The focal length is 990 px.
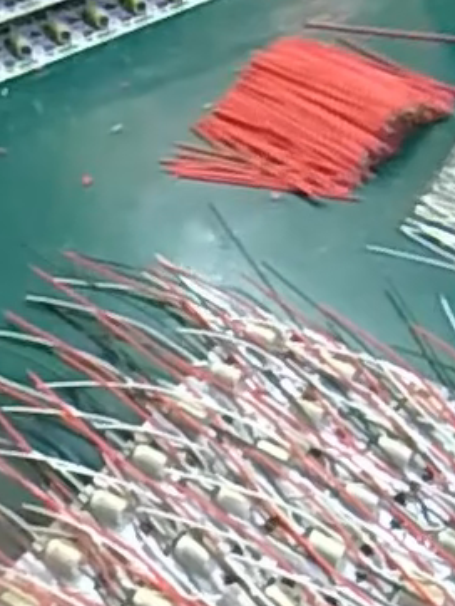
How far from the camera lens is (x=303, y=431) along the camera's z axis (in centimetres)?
34.3

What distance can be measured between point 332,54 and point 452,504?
9.73 inches

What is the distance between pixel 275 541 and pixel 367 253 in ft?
0.48

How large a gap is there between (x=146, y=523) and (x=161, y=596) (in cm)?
2.9

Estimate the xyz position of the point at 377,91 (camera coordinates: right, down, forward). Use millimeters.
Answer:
(69, -95, 465)

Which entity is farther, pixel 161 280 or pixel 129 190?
pixel 129 190

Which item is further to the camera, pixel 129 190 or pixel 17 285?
pixel 129 190

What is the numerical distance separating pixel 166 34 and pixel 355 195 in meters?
0.16

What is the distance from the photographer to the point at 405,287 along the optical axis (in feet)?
1.31

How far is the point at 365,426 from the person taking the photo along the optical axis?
13.45 inches

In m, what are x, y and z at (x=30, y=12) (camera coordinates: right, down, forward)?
(-0.098, -0.145, 0.542)

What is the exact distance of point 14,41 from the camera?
1.769 feet

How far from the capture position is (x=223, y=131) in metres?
0.48

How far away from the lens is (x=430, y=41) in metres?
0.52

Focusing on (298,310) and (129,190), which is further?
(129,190)

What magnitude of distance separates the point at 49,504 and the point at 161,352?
0.257 feet

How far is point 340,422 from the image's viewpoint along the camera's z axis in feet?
1.13

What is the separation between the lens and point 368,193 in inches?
17.52

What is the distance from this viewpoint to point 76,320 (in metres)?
0.40

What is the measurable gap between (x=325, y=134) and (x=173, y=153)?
0.07 m

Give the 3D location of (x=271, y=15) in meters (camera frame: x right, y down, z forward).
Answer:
(0.026, -0.155, 0.570)
